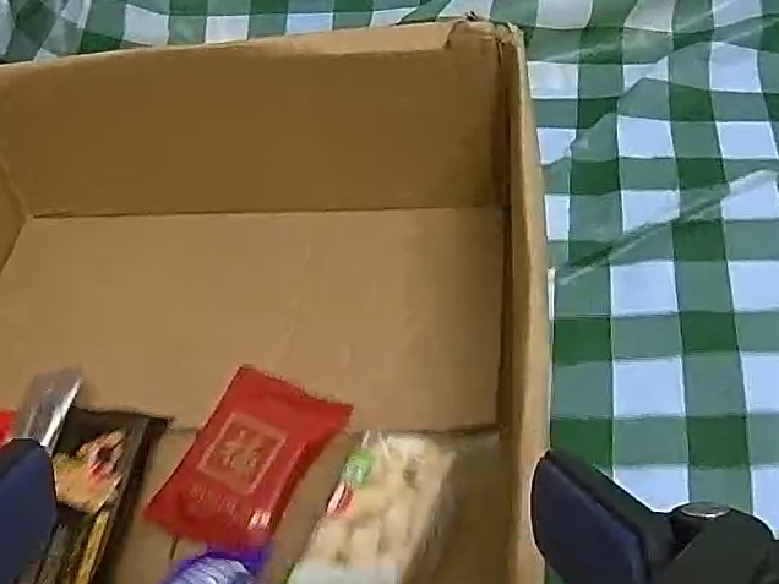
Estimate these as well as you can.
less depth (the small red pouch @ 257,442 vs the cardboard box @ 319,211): small red pouch
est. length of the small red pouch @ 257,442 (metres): 0.074
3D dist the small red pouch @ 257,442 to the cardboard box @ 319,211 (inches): 5.6
